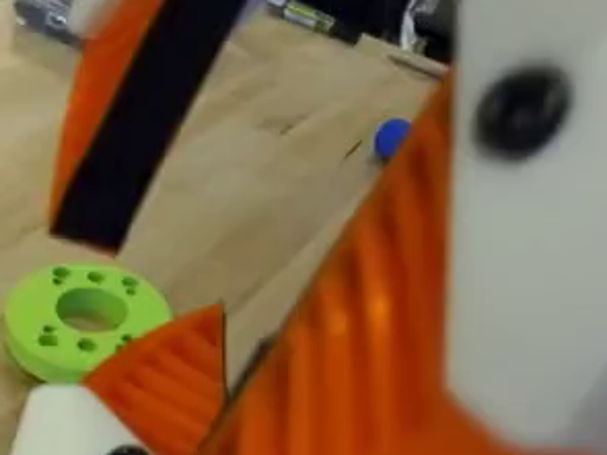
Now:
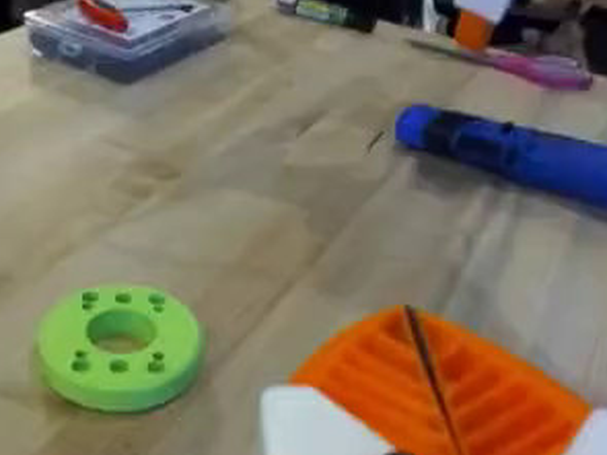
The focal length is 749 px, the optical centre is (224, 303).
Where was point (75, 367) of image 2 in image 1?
[41, 342]
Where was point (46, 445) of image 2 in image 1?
[5, 417]
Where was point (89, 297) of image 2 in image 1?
[60, 272]
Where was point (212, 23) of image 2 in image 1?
hidden
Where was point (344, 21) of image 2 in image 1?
[330, 30]
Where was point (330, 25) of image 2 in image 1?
[316, 32]
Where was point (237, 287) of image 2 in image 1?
[209, 278]
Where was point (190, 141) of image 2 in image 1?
hidden
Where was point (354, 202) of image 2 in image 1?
[329, 208]
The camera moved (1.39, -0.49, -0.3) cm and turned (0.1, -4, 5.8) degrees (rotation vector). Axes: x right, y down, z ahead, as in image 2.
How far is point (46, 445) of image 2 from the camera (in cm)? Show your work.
Same point in image 1: (5, 417)
Lens distortion: small
Corrected for the turn = (5, 417) rotated by (-0.1, 4, -5.8) degrees = (73, 435)
Parallax in x = 73 - 46 = 27 px
Pixels from centre = 73 - 224 = -151 px
Depth = (focal length * move right - pixels from centre * move ahead) / parallax = (749 * 1.39 - (-151) * (-0.3)) / 27 = (1041.11 - 45.3) / 27 = 995.81 / 27 = 36.9 cm
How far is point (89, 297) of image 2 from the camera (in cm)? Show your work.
Same point in image 1: (60, 272)
Lens distortion: small
Corrected for the turn = (60, 272) rotated by (-0.1, 4, -5.8) degrees = (112, 288)
Parallax in x = 112 - 89 = 23 px
Pixels from centre = 112 - 224 = -112 px
Depth = (focal length * move right - pixels from centre * move ahead) / parallax = (749 * 1.39 - (-112) * (-0.3)) / 23 = (1041.11 - 33.6) / 23 = 1007.51 / 23 = 43.8 cm
